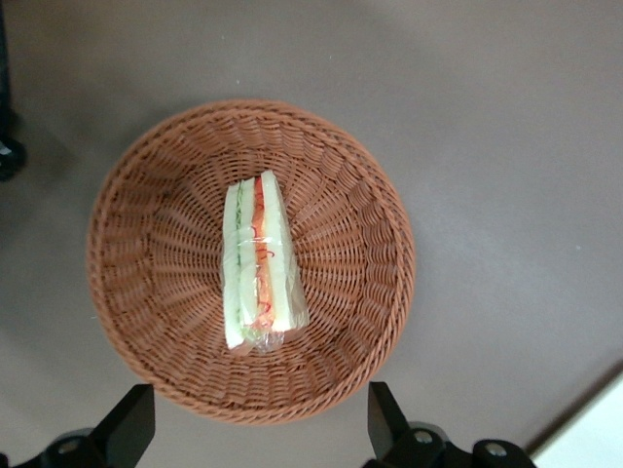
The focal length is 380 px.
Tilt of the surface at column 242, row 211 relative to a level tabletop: 52°
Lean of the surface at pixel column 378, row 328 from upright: 24°
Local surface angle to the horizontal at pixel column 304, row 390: 57°
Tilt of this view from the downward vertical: 8°
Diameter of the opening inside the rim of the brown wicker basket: 10.8 inches
